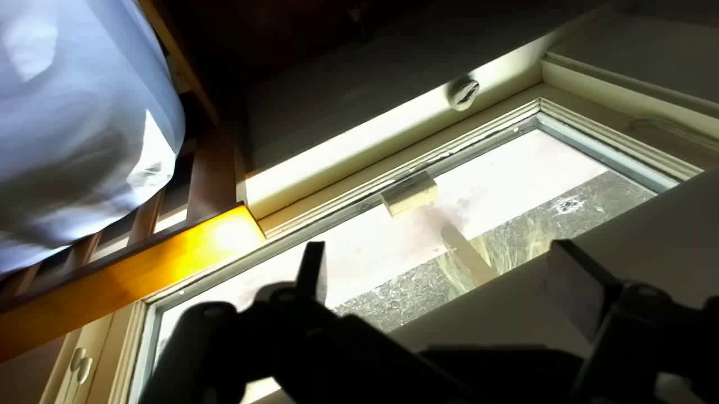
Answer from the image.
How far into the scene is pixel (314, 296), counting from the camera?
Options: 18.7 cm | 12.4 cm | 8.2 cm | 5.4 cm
12.4 cm
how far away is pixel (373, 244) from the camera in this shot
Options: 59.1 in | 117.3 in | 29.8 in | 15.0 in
29.8 in
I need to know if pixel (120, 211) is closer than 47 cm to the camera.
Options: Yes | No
No
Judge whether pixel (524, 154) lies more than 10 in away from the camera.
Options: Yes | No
Yes
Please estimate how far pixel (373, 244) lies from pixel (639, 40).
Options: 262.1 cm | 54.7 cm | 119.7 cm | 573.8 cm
54.7 cm
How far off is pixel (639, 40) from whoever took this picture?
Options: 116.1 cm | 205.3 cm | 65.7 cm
65.7 cm
